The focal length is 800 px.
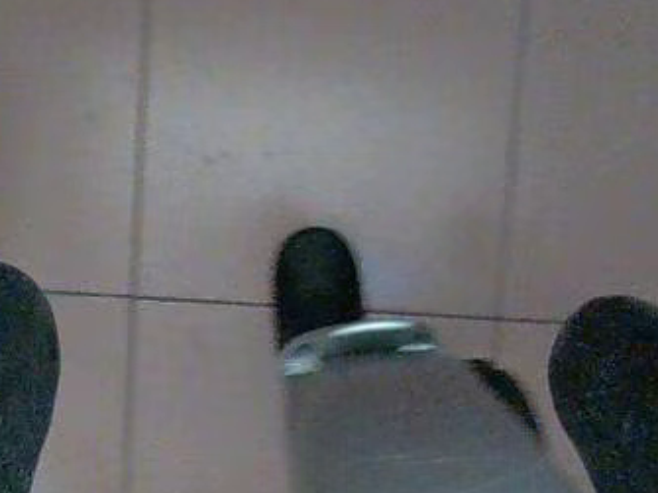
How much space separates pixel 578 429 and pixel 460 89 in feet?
1.84

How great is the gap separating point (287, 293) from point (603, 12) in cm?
32.6

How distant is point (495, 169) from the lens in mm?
640

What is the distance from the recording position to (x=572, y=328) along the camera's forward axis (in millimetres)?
104

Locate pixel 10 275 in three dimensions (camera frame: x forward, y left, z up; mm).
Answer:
(93, 38, -4)

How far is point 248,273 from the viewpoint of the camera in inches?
24.97

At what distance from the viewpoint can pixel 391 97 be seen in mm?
633

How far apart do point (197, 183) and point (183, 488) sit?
0.25m

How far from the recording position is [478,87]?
2.087ft

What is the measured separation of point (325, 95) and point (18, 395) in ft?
1.86

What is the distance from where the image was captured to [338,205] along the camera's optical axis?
0.64 m

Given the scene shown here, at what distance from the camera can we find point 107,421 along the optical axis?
63.8 cm

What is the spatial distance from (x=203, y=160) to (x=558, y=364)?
1.795ft

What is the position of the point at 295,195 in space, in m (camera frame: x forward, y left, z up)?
(0.633, 0.027, 0.040)

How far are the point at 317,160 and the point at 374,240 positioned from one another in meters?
0.08

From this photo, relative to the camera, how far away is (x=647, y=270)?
2.138ft

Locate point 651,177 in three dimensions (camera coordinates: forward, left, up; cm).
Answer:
(64.7, -25.0, 5.3)

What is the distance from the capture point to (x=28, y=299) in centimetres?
9.0
